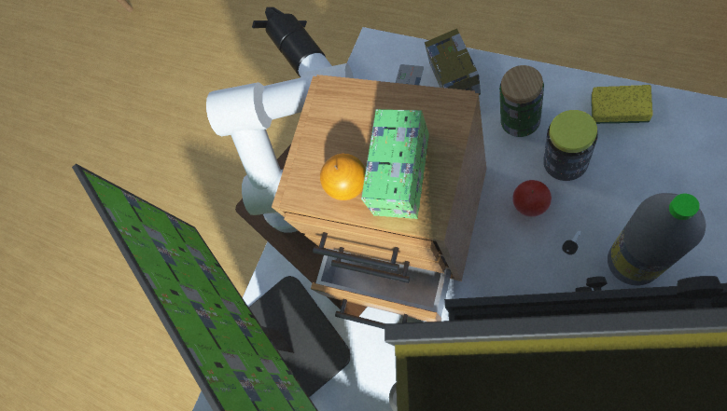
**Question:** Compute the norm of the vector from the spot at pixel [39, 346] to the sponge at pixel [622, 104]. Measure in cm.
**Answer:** Looks like 209.2 centimeters.

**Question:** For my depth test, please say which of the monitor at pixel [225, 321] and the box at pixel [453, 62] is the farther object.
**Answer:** The box is further away.

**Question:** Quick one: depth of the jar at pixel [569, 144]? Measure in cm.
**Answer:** Estimated at 92.9 centimeters.

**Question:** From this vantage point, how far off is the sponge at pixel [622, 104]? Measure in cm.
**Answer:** Close to 104.6 centimeters.

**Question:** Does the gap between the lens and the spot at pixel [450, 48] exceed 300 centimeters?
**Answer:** No.

